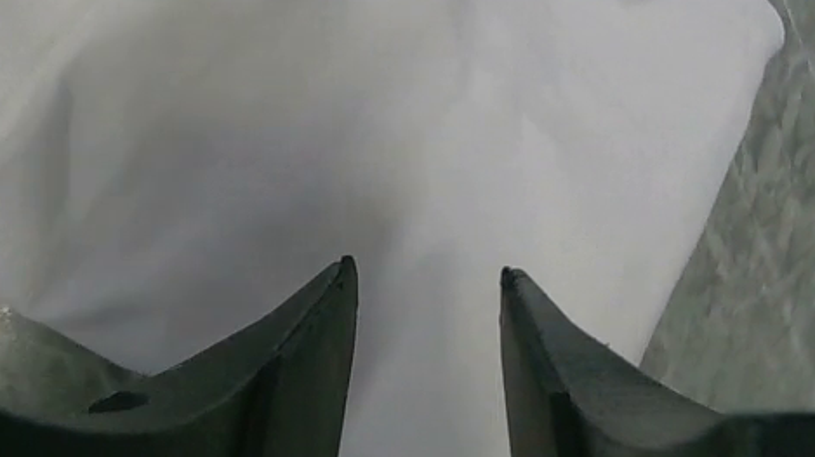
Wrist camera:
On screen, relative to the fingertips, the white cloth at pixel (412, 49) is higher.
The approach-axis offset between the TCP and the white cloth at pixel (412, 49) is 9.1 cm.
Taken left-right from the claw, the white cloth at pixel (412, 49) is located 0.8 cm left.
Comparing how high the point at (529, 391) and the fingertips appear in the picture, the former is lower.
